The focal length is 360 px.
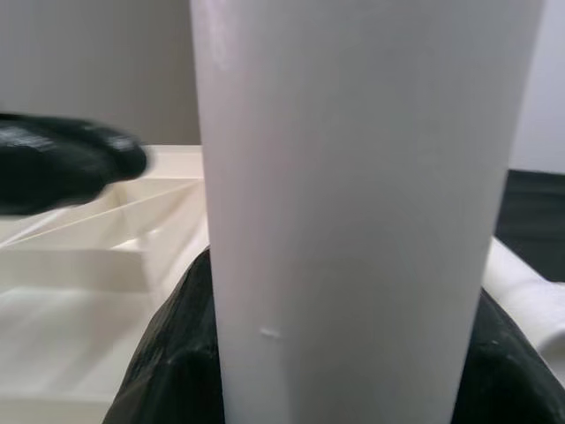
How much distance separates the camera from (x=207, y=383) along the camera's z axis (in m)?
0.058

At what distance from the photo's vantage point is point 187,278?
0.227ft

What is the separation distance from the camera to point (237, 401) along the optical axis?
0.061 m

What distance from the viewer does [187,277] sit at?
0.229 feet

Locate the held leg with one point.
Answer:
(354, 203)

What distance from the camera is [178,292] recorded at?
0.067 meters

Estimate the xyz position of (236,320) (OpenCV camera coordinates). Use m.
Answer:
(-0.007, 0.017, 0.056)

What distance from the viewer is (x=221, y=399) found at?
6.1 cm

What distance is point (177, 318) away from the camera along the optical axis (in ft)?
0.202

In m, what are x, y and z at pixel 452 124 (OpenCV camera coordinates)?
(0.023, -0.011, 0.048)

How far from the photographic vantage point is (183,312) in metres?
0.062
